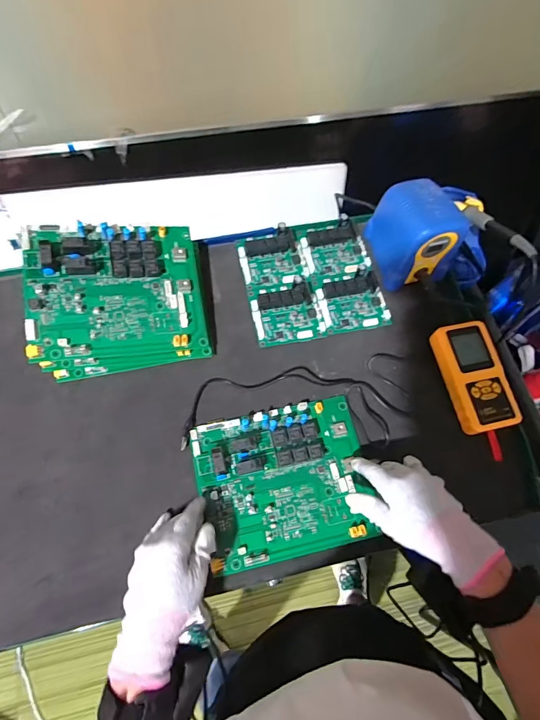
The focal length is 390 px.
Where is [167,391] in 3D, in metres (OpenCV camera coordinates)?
(-0.130, 0.040, 0.494)

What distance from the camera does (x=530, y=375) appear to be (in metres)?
0.82

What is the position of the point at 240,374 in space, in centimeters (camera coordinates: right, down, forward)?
(-3.9, 2.1, 51.6)

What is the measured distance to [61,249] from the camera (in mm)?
472

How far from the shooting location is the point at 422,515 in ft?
1.14

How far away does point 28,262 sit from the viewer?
0.46 metres

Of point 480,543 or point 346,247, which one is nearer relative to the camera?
point 480,543

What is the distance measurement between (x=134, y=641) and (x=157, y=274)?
39.8cm

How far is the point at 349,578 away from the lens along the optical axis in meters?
1.05

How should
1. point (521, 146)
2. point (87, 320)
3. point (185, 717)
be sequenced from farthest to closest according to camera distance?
point (521, 146)
point (87, 320)
point (185, 717)

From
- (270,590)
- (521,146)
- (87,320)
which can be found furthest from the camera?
(270,590)

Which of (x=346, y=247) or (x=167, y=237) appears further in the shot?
(x=346, y=247)

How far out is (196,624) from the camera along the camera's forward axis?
1.01 meters

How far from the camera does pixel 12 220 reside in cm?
80.1

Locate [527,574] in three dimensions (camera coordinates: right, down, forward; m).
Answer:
(0.217, 0.181, 0.320)

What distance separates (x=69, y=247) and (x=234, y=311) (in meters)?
0.21

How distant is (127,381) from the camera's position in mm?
494

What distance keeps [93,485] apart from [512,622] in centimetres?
42.4

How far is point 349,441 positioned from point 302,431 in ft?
0.20

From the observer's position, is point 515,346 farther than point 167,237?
Yes

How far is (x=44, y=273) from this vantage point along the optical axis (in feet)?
1.51

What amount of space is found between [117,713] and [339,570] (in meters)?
0.97

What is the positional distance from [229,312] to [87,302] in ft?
0.59
